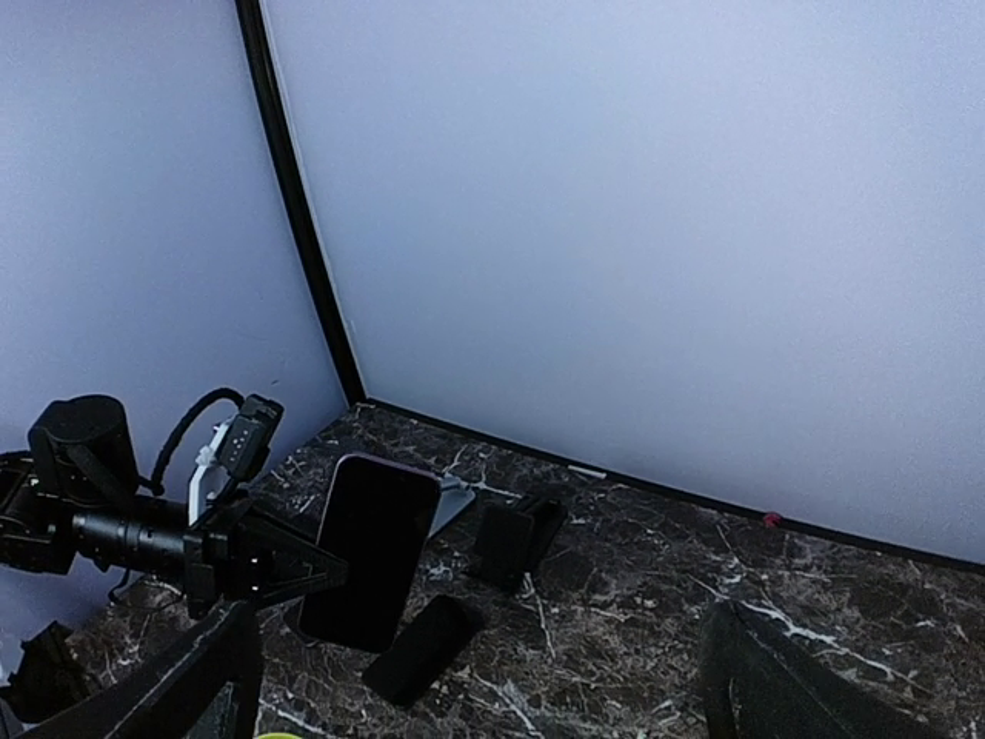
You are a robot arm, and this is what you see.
[request] How far apart are the fingertips and the phone at <380, 507> (mm)? Answer in JSON.
[reply] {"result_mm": 253}
